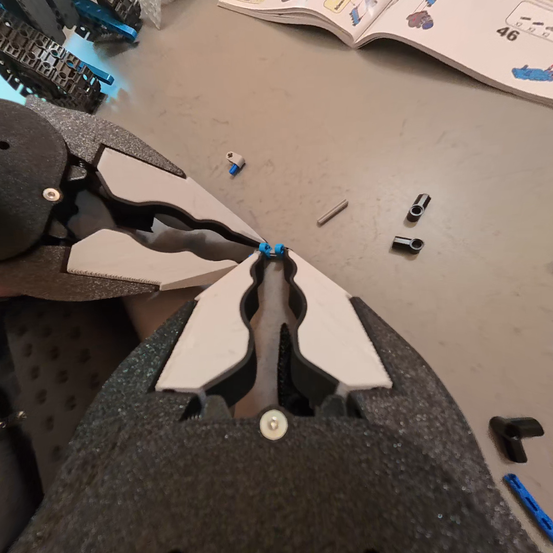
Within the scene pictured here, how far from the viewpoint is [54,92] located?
0.941ft

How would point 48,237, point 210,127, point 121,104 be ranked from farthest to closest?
point 121,104, point 210,127, point 48,237

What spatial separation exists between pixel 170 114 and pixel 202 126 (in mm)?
47

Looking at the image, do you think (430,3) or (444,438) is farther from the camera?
(430,3)

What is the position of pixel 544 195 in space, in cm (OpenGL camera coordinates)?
(14.6, 4.4, -12.7)

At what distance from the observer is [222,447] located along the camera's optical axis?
48 mm

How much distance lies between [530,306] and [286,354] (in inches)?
5.10

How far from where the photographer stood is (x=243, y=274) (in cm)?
10.9

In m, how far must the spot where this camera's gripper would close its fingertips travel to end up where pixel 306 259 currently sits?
0.023

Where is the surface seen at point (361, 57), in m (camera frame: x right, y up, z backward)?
(0.068, 0.175, -0.185)

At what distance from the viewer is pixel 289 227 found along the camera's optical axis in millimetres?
168

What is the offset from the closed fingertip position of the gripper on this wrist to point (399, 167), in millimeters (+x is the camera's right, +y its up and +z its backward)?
(83, 58, -3)

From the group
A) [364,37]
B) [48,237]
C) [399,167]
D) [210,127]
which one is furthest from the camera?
[210,127]

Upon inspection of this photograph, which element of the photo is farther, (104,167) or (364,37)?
(364,37)

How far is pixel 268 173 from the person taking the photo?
0.607 ft

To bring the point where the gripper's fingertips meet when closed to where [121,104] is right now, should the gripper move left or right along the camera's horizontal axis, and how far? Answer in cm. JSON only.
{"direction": "left", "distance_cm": 17.8}

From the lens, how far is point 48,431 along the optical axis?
16.0 cm

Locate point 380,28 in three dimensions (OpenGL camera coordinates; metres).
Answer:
(0.076, 0.181, -0.170)

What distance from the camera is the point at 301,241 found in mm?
163

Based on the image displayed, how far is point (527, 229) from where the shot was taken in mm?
125

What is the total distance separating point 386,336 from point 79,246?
14.0cm

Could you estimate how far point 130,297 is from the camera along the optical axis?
0.194 m

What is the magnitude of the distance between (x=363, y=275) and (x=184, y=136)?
0.694ft

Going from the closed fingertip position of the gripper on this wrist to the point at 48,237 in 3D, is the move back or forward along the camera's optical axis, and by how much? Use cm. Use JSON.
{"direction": "back", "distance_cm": 4.2}

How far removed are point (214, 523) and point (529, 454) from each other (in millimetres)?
145

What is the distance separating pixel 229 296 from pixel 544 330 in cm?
15.2

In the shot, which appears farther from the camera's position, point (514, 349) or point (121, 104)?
point (121, 104)
